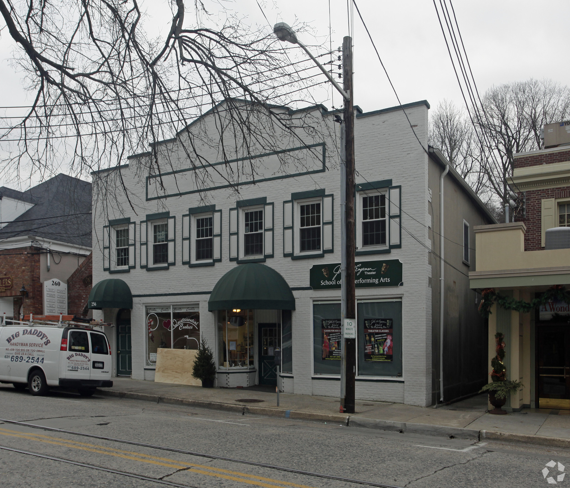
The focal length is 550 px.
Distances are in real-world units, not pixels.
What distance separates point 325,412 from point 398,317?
362 centimetres

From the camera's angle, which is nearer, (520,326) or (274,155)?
(520,326)

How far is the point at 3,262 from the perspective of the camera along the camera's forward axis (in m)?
25.3

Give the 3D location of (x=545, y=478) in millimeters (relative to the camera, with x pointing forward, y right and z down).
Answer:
(7336, 3451, 3115)

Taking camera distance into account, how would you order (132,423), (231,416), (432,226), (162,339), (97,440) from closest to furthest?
(97,440) < (132,423) < (231,416) < (432,226) < (162,339)

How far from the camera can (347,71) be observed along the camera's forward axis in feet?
43.0

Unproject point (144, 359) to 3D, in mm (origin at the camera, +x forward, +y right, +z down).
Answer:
(20141, -5135, 4223)

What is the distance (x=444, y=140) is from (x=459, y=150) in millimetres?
1268

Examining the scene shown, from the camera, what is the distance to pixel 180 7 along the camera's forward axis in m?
7.21

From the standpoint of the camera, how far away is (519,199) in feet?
56.8

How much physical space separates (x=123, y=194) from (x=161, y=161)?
323 centimetres

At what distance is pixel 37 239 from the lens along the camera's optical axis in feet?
81.4

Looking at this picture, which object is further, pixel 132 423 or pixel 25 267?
pixel 25 267

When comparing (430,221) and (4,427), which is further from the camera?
(430,221)

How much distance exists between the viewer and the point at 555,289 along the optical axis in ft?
43.0

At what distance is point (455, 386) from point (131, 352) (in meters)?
11.6

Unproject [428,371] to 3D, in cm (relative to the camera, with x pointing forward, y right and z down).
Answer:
(1480, 383, 342)

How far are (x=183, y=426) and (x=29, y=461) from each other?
3.69m

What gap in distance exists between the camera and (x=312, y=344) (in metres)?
16.5

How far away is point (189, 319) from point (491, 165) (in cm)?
2038

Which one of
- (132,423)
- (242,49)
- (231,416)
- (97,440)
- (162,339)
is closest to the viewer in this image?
(242,49)

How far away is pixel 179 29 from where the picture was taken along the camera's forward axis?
7.28 metres

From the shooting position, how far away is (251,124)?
8.04 metres
